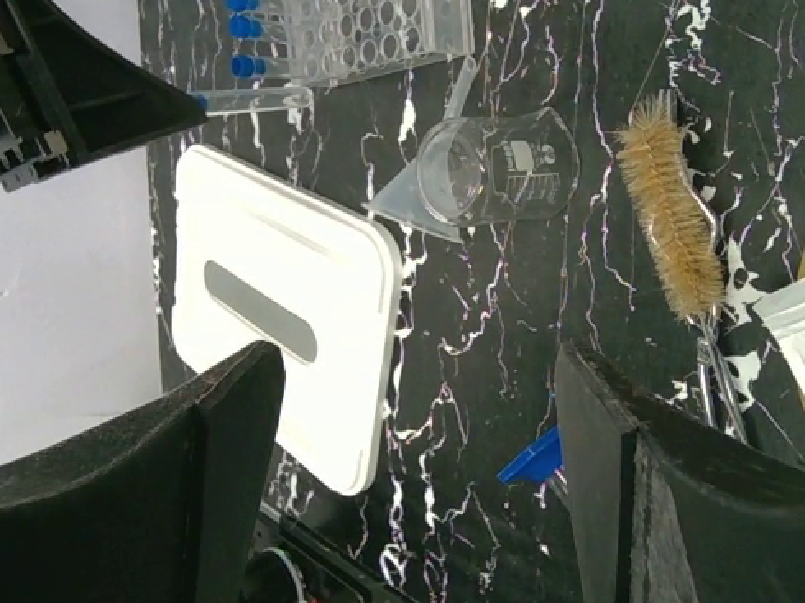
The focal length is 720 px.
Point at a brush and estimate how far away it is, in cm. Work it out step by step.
Location: (679, 225)
Edge pixels: (639, 105), (707, 318)
Span in pixels = √((707 - 639)² + (318 - 105)²) = 224 px
Real span ≈ 9.7 cm
Depth = focal length × real span / span in pixels = 720 × 9.7 / 224 = 31.2 cm
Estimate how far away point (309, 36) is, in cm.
45.6
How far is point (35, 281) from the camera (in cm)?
71.6
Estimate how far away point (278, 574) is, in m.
0.594
